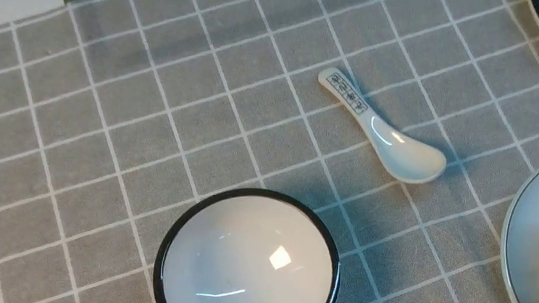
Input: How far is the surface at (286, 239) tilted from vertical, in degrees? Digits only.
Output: 47
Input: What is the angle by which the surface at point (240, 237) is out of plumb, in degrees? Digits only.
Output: 51
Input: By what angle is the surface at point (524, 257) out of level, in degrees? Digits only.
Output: 1
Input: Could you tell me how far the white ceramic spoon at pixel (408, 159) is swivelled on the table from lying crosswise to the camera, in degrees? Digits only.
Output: 49
